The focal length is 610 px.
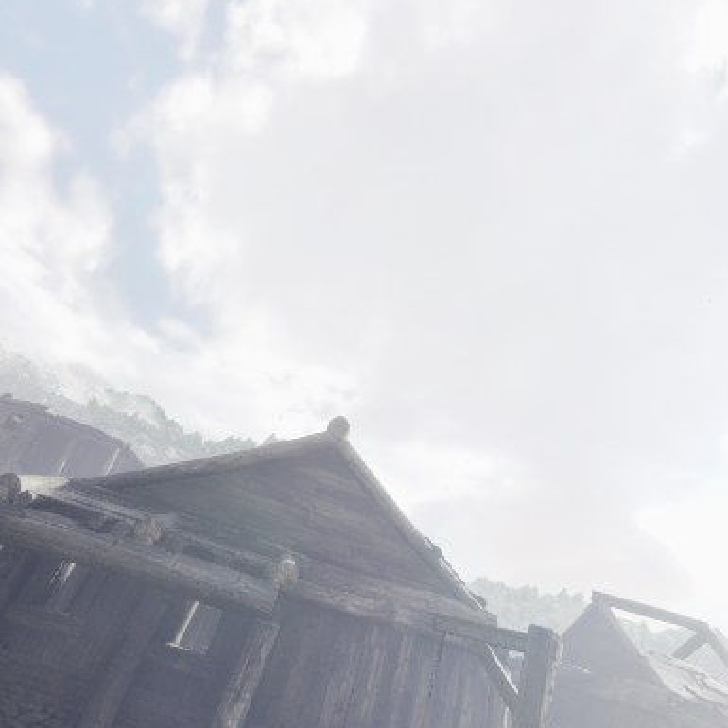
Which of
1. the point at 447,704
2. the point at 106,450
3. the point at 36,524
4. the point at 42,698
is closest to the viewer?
the point at 36,524

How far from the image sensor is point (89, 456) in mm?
39464

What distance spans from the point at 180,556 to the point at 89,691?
9.97ft

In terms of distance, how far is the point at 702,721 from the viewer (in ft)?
58.4

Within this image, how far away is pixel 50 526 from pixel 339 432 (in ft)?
17.6

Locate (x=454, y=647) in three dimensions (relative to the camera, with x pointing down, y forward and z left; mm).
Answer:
(5700, 12229, -1920)

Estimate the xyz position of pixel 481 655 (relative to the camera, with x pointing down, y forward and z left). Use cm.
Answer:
(331, 687, -138)

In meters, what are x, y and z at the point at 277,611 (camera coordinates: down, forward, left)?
(4.63, 11.80, 1.50)

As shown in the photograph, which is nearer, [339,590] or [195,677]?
[195,677]

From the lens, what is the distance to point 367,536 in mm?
12884

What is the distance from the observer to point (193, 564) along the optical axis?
10.2 m

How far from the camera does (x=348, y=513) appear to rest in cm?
1297

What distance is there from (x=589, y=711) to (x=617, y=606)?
3.91 m

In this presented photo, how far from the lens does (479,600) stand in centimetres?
1337

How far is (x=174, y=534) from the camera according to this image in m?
10.5

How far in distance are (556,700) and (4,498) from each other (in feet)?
70.9

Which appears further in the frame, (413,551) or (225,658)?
(413,551)

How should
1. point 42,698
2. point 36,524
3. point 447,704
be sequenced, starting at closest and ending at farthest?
1. point 36,524
2. point 42,698
3. point 447,704

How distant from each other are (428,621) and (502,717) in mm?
2253

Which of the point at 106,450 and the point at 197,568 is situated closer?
the point at 197,568

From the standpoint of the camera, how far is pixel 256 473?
512 inches

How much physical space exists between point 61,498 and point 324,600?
504cm

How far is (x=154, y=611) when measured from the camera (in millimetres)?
11499
